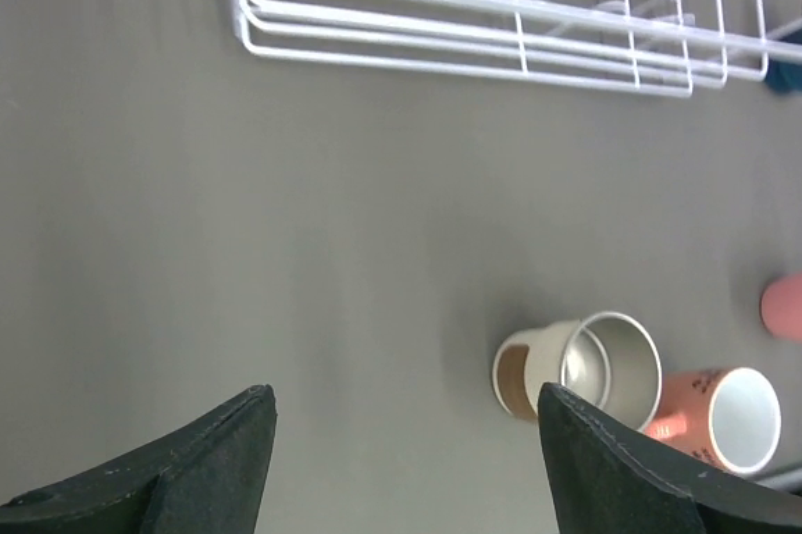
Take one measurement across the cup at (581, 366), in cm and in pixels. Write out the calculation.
True span: about 10.3 cm
Edges: (494, 360), (660, 373)
Span in pixels = sqrt((660 - 494)^2 + (373 - 360)^2) = 167 px
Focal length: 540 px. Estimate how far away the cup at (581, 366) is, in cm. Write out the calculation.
Distance = focal length * true span / span in pixels = 540 * 10.3 / 167 = 33.3 cm
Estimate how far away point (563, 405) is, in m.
0.125
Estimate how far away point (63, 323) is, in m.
0.280
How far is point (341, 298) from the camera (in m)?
0.339
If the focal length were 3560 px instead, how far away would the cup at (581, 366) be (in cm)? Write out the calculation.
Distance = focal length * true span / span in pixels = 3560 * 10.3 / 167 = 219.6 cm
